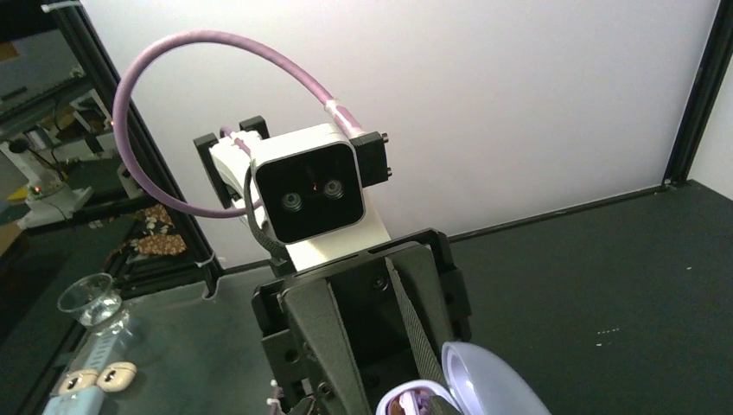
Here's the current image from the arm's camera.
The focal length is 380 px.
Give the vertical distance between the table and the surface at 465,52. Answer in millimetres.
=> 336mm
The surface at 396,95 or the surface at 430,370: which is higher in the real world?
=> the surface at 430,370
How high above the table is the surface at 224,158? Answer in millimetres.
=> 332mm
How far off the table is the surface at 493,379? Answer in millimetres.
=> 395mm
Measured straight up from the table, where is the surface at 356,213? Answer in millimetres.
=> 404mm
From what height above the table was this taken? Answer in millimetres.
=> 497mm
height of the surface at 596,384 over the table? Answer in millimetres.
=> 0mm
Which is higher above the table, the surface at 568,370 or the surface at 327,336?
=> the surface at 327,336
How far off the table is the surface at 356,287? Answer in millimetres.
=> 377mm
